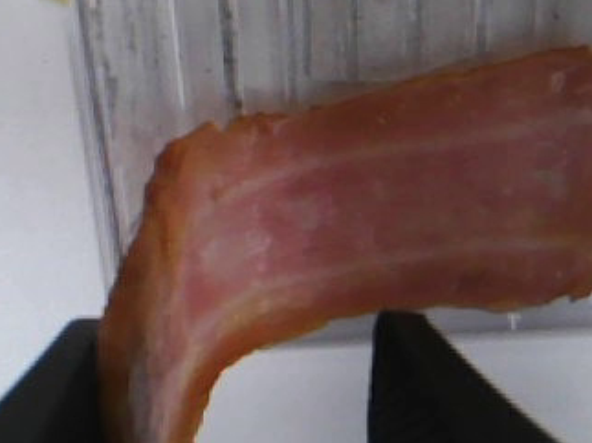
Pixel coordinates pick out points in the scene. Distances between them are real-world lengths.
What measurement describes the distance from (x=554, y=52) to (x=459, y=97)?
1.8 cm

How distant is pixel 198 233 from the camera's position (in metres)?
0.143

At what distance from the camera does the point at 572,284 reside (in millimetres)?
171

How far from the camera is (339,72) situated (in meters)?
0.159

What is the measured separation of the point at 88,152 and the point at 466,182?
2.68 inches

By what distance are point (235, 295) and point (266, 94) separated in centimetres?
3.6

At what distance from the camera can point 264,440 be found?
6.35 inches

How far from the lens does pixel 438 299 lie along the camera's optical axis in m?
0.169

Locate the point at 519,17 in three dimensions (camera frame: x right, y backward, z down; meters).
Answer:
(0.038, -0.156, -0.035)

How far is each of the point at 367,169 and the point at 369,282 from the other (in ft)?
0.071

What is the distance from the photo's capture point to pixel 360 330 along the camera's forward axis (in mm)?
182

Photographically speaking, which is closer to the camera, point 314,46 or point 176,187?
point 176,187

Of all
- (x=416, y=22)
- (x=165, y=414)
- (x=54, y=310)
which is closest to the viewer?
(x=165, y=414)

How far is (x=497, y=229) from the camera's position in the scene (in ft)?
0.537

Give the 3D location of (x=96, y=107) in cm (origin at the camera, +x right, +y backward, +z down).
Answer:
(-3.6, -16.1, -2.1)

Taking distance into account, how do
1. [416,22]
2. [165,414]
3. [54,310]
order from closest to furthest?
[165,414] → [416,22] → [54,310]

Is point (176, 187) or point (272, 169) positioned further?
point (272, 169)

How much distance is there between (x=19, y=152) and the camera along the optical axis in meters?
0.164

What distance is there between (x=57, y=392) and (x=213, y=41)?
0.078m

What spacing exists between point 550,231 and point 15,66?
99 mm

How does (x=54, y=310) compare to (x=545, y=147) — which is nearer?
(x=545, y=147)

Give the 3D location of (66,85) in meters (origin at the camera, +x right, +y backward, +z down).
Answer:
(-0.041, -0.159, -0.024)

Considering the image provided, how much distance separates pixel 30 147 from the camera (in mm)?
164
